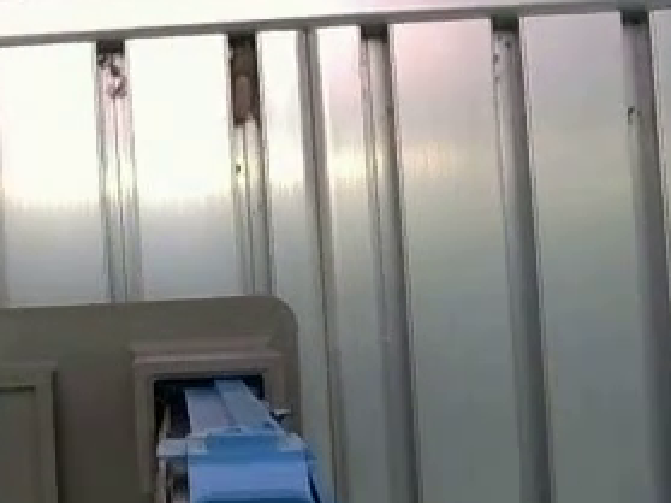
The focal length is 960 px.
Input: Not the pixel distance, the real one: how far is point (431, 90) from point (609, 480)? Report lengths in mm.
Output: 130mm or so.
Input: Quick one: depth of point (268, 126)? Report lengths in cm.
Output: Somewhere near 29cm.
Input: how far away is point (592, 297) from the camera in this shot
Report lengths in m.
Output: Roughly 0.31m.
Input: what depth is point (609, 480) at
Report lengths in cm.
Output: It's roughly 31cm from the lens.
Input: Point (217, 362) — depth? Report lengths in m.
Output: 0.26m or so.
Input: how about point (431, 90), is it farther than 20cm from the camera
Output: yes
